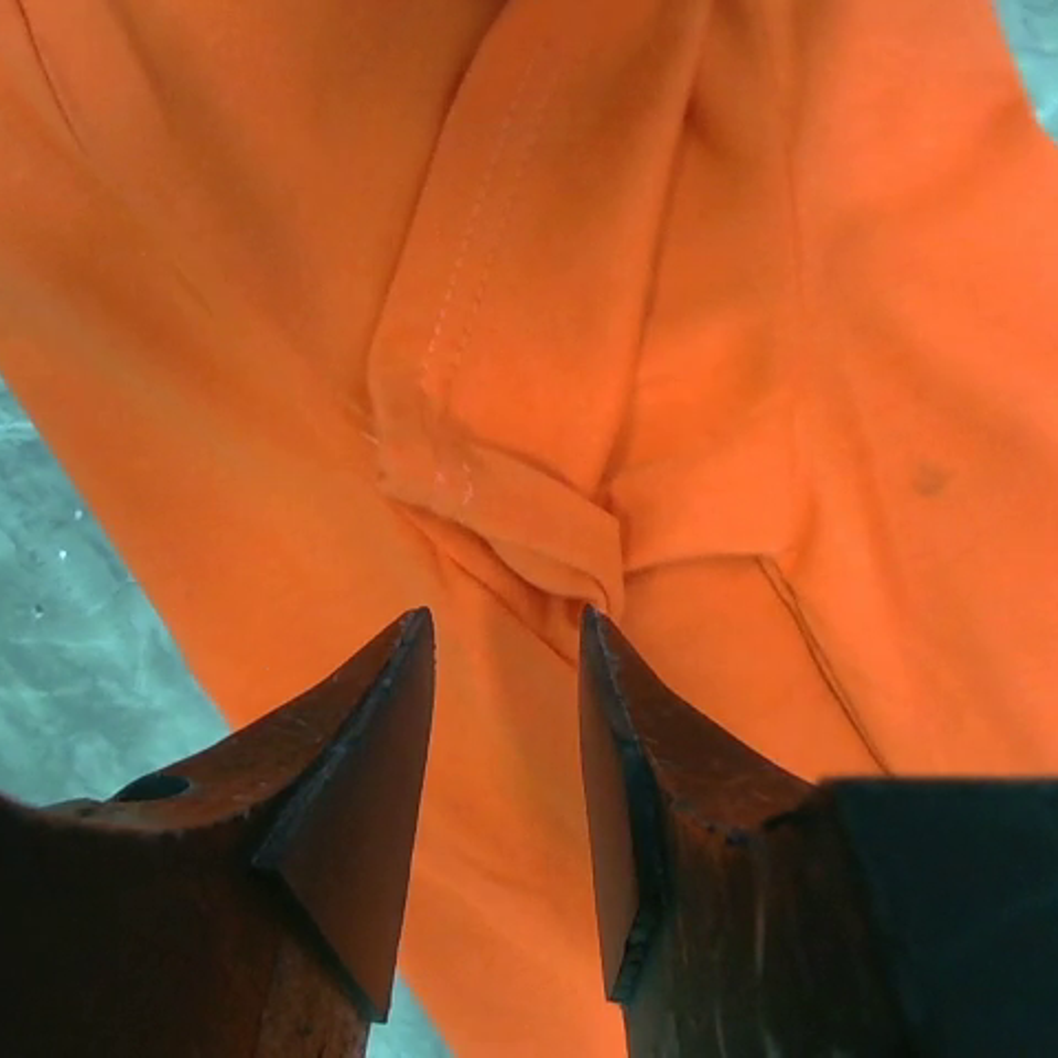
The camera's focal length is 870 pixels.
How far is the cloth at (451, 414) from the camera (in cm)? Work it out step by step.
Physical size ≈ 22.4 cm
Edge pixels: (133, 566), (1043, 133)
Size in pixels = √((1043 − 133)² + (566 − 133)²) = 1008 px
Distance = focal length × physical size ÷ size in pixels = 870 × 22.4 ÷ 1008 = 19.3 cm
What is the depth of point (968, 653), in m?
0.20
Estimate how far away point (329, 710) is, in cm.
9.9
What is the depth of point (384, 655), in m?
0.12
